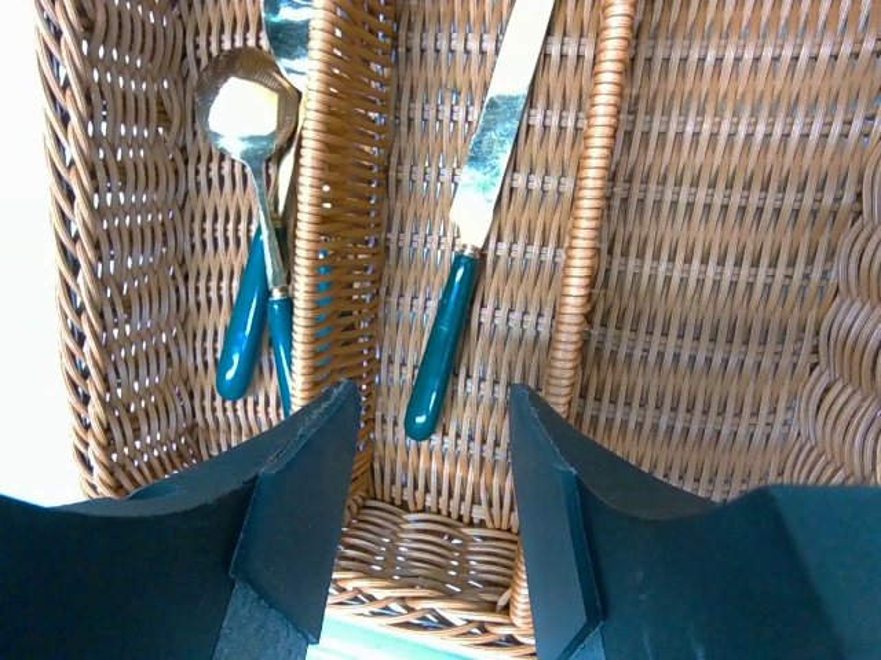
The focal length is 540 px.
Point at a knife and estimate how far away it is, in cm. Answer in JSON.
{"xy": [487, 158], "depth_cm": 20.4}
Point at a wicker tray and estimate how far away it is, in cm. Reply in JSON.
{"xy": [720, 267], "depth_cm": 19.6}
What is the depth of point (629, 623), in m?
0.056
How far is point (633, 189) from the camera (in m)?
0.195
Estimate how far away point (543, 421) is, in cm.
11.0
